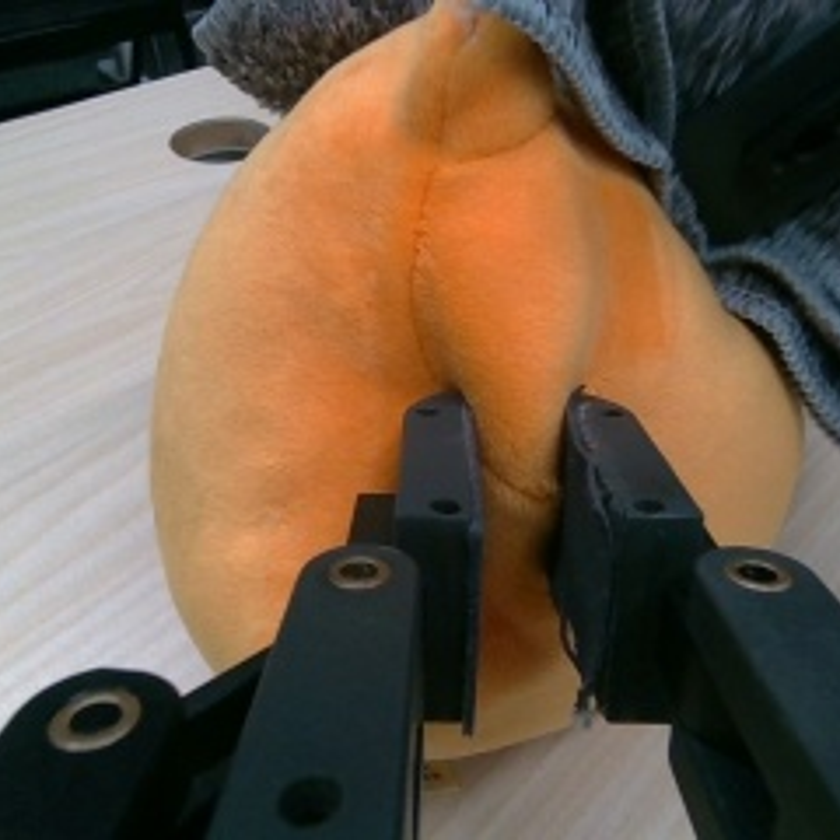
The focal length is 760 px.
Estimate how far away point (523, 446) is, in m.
0.095
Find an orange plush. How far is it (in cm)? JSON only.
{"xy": [439, 250], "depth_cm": 9.8}
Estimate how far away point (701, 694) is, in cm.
7.0
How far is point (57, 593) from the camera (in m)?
0.188
